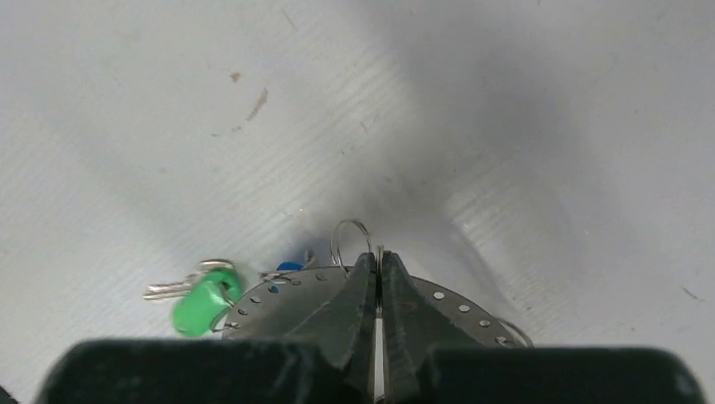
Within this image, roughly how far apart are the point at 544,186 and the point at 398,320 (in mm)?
143

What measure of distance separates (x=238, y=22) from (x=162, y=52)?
0.039 meters

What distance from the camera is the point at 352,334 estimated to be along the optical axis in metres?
0.081

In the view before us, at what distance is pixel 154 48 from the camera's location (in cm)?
21.0

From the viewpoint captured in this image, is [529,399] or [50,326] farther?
[50,326]

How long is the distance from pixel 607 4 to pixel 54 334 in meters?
0.328

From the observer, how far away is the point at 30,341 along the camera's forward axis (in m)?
0.260

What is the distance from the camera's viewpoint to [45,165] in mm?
231

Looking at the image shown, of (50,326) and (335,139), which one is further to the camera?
(50,326)

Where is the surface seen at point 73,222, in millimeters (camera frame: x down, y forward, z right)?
(11, 237, -148)

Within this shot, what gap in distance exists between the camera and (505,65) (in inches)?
7.56

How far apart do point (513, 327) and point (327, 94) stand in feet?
0.484

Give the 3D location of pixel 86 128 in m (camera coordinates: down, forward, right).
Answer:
(-0.036, 0.224, -0.133)

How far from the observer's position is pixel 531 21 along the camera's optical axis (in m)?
0.187

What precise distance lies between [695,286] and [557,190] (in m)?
0.086

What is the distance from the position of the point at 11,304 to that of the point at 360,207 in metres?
0.206

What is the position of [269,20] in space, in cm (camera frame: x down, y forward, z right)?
(-8.1, 20.1, -3.9)

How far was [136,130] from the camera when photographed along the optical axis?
22.1 cm

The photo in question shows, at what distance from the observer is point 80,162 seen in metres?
0.229

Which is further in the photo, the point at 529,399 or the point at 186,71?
the point at 186,71

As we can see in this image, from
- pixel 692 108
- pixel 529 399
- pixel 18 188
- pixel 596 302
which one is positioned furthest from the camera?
pixel 18 188

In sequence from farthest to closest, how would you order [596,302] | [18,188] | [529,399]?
[18,188] > [596,302] > [529,399]

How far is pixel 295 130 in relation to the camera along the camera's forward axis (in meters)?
0.211
